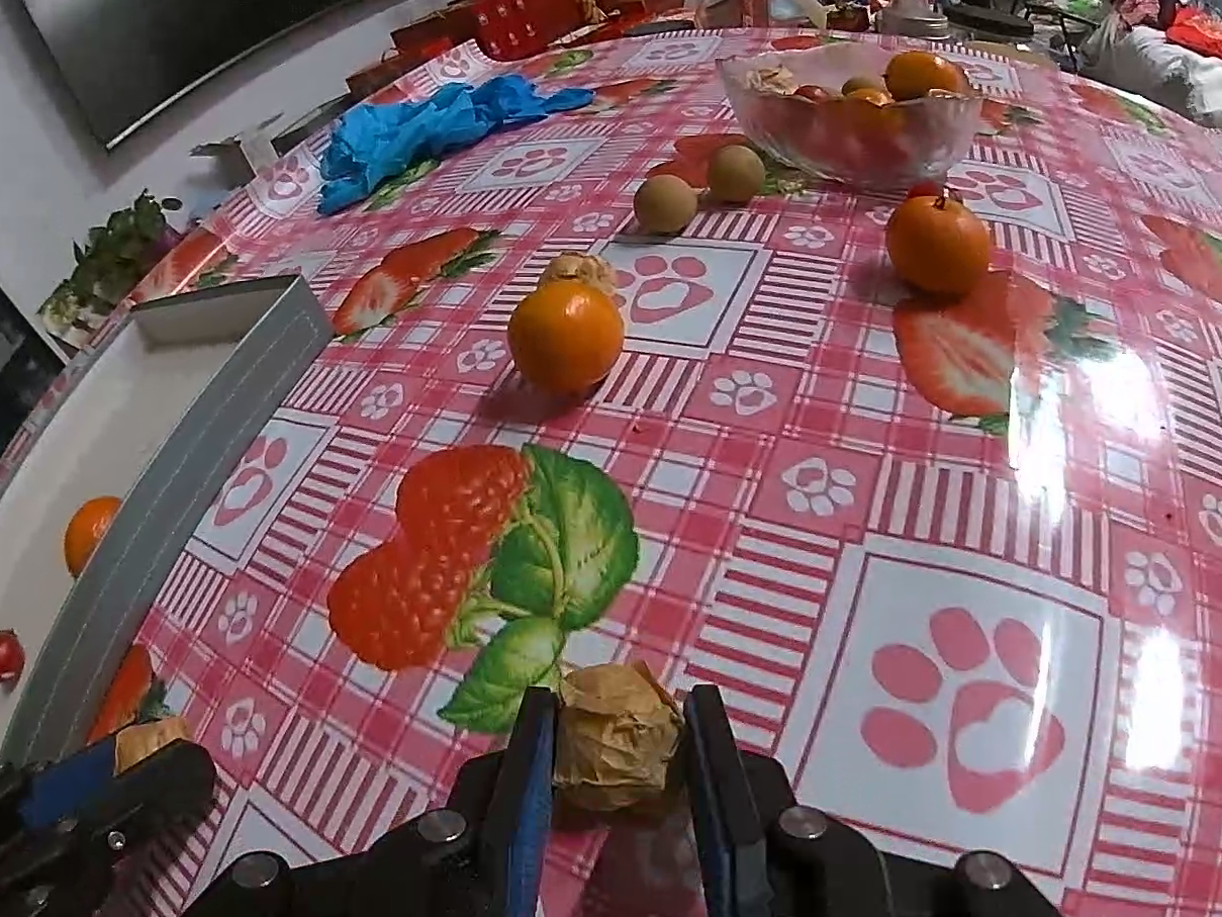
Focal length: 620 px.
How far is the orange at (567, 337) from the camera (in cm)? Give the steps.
Actual size ≈ 3.4 cm
Opposite edges: (514, 311), (615, 361)
Size in pixels = sqrt((615 - 514)^2 + (361 - 311)^2) = 113 px
Distance from the camera = focal length * actual size / size in pixels = 620 * 3.4 / 113 = 18.7 cm
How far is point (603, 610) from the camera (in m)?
0.15
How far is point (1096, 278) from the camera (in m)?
0.17
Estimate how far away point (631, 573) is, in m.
0.15
